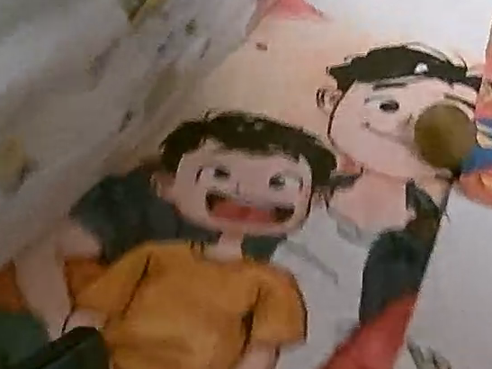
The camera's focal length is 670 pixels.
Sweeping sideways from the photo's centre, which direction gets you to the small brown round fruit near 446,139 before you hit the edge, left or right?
Right
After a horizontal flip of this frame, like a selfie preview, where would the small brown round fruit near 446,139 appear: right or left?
Left
